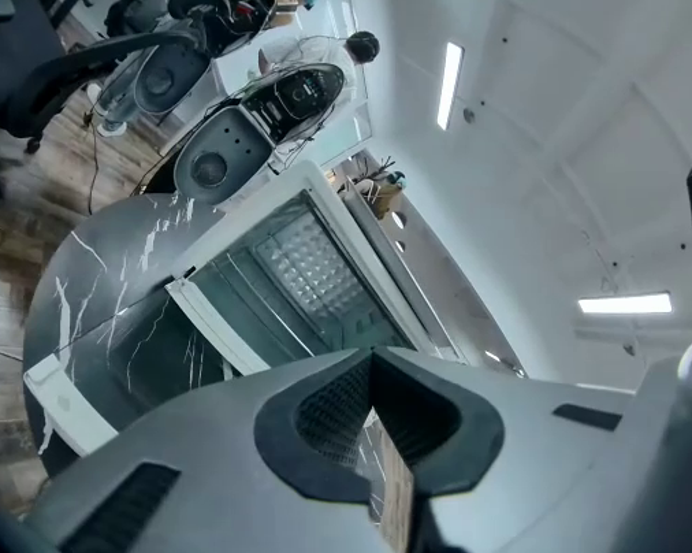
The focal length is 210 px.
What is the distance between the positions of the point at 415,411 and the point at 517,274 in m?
4.220

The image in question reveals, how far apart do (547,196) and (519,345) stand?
251.2 centimetres

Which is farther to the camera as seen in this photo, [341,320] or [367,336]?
[341,320]

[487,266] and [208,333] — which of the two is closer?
[208,333]

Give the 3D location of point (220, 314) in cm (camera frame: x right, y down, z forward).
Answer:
(-18.8, 5.9, 29.1)

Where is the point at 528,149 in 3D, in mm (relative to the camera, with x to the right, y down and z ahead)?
(2561, -1729, 1917)

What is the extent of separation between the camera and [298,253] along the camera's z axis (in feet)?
1.640

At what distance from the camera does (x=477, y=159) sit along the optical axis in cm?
271.3

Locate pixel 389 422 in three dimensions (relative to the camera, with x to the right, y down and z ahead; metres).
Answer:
(0.021, 0.078, 0.098)

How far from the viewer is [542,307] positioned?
9.245 feet

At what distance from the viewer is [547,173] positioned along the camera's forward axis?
1862 mm

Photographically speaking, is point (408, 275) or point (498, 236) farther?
point (498, 236)

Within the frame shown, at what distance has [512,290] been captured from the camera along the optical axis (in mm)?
3023

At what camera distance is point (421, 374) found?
0.079 m

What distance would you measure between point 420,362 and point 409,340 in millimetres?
246

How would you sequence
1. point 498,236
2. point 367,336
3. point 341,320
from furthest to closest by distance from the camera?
1. point 498,236
2. point 341,320
3. point 367,336

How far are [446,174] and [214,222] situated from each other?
4.148m

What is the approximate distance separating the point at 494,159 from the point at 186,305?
385.5cm

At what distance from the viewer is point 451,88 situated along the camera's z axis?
1.620 meters

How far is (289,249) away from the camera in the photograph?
495mm

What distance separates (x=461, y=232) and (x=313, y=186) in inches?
151.17

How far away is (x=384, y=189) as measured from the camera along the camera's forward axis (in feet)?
5.017

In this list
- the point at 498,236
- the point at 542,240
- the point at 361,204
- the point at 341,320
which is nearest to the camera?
the point at 361,204
